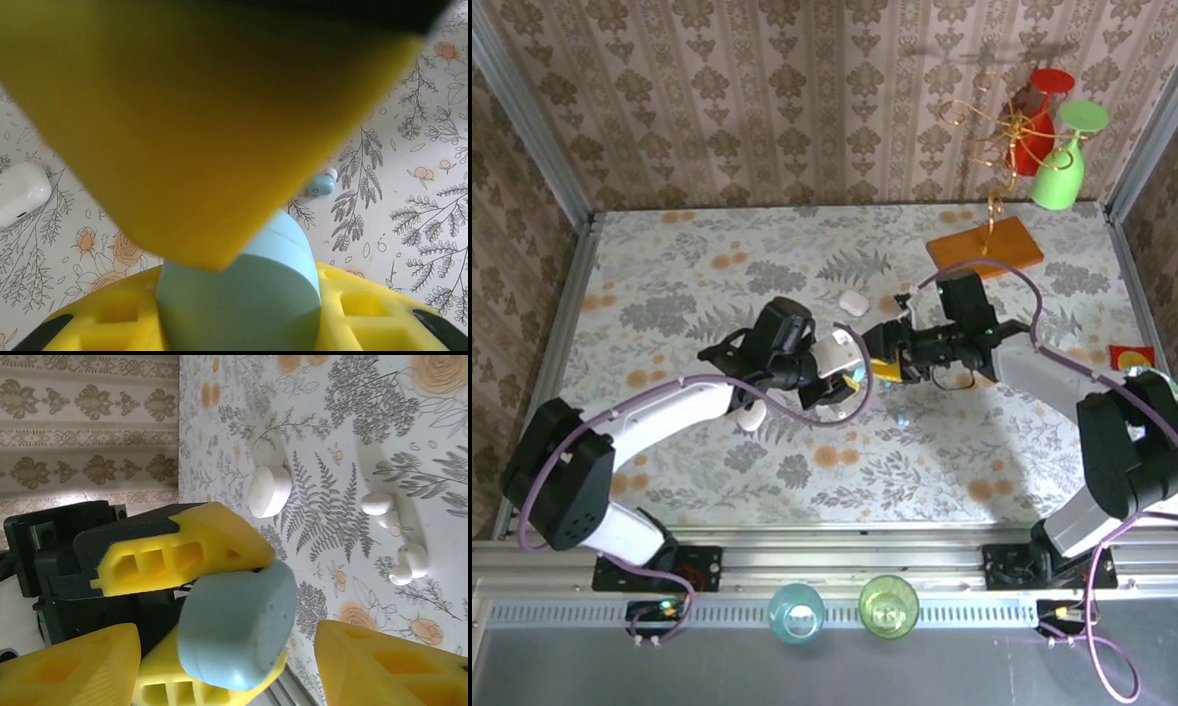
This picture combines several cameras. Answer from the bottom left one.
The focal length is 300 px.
Only counting the approach direction, the white round-edged case @ (269, 491) is forward of the fingertip plane by 20.5 cm.
Compared with the fingertips, the white round-edged case @ (269, 491) sits off to the side by 4.5 cm to the right.
